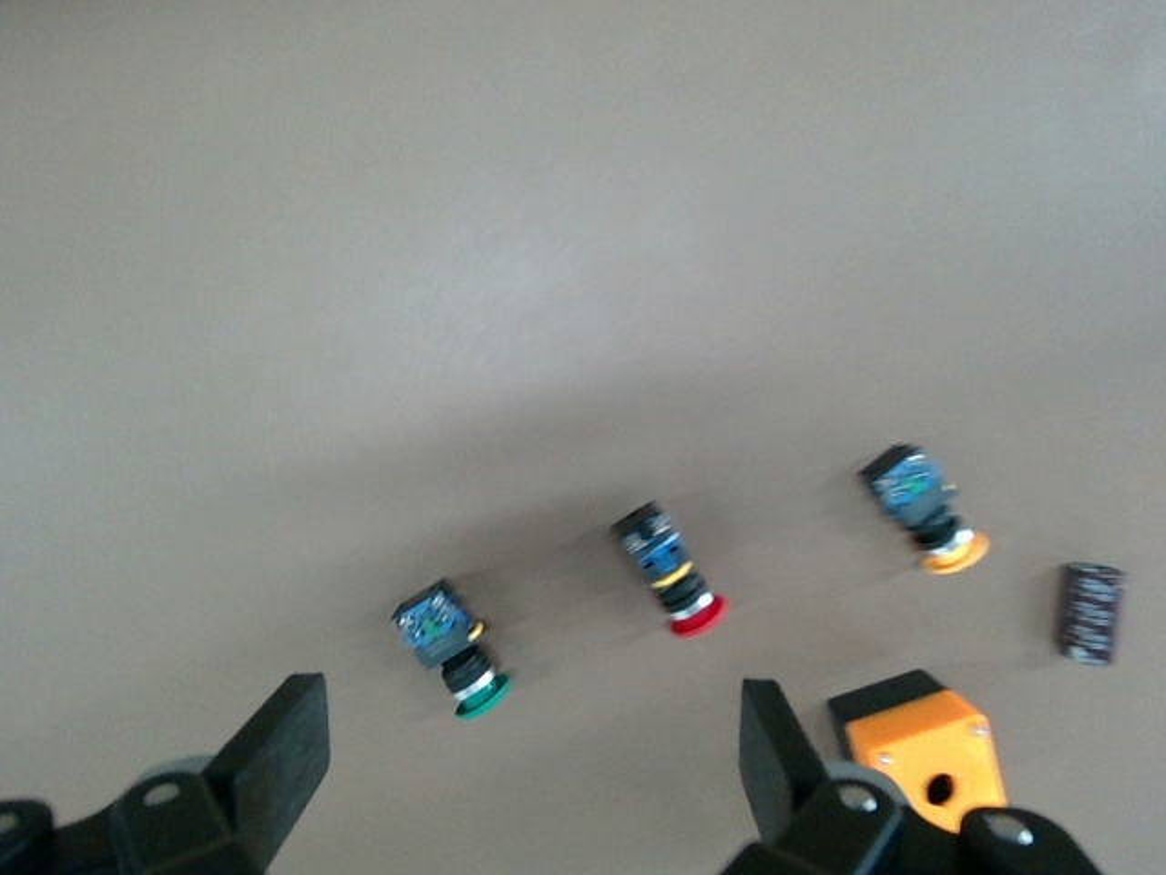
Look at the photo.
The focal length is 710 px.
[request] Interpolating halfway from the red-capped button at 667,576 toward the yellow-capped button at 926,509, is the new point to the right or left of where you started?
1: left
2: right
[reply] 2
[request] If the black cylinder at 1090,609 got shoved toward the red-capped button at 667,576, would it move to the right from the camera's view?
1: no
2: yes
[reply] 1
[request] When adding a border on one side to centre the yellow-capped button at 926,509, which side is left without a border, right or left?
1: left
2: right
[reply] 1
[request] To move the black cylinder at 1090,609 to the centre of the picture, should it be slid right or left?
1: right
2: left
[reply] 2
